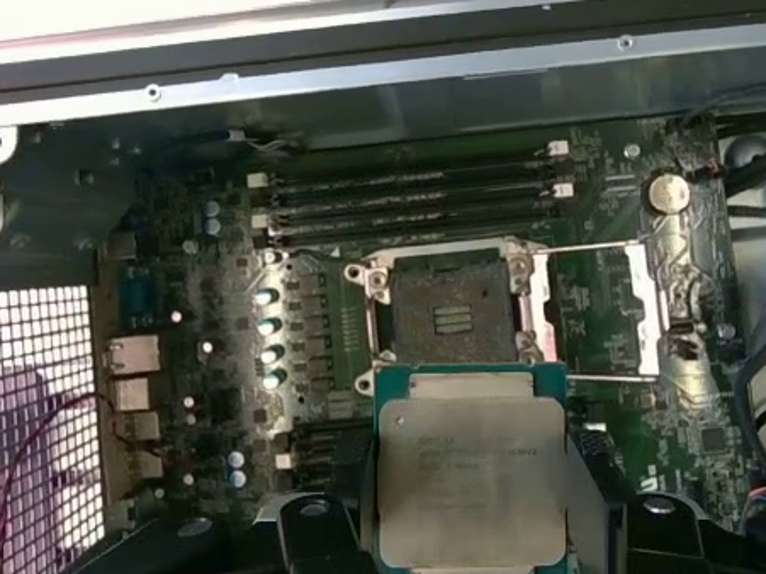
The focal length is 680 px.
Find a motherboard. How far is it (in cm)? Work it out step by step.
Position in the image: (287, 272)
Edges: (119, 323), (736, 323)
Apparent size = 736 - 119 = 617 px
Real size ≈ 30.4 cm
Depth = focal length × real size / apparent size = 680 × 30.4 / 617 = 33.5 cm
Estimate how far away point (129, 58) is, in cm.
19.7
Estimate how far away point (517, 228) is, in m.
0.338
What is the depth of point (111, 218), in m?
0.289
